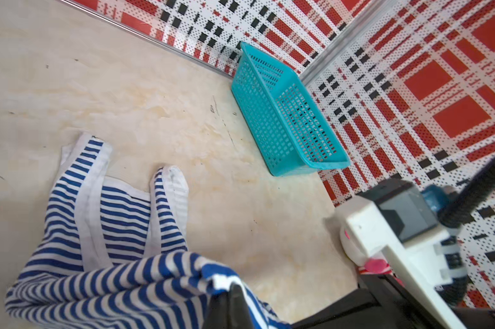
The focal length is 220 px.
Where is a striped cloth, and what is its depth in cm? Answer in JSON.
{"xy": [112, 284], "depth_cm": 11.7}
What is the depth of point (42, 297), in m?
0.149
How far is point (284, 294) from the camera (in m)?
0.368
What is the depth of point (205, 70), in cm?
57.3
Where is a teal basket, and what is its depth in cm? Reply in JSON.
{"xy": [295, 156], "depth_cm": 44.7}
